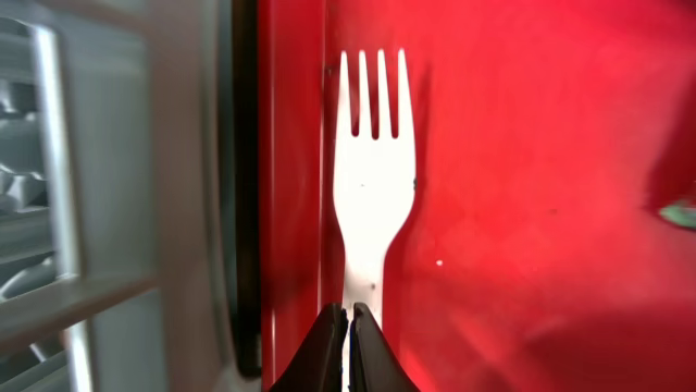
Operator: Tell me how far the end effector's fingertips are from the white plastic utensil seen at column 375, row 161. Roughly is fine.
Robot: 2 inches
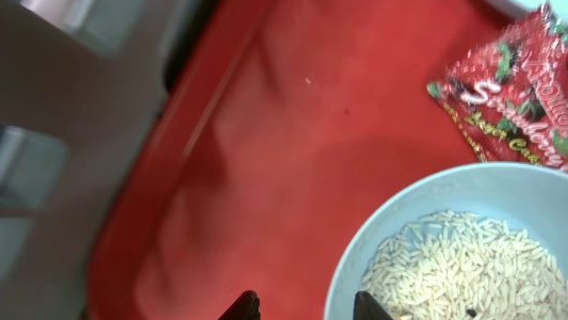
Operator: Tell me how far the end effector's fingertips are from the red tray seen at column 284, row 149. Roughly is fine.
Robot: 4 inches
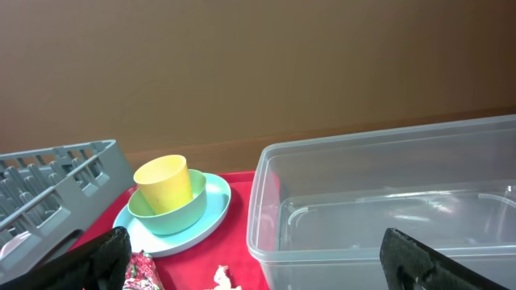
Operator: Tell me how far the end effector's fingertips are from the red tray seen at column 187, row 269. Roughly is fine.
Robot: 10 inches
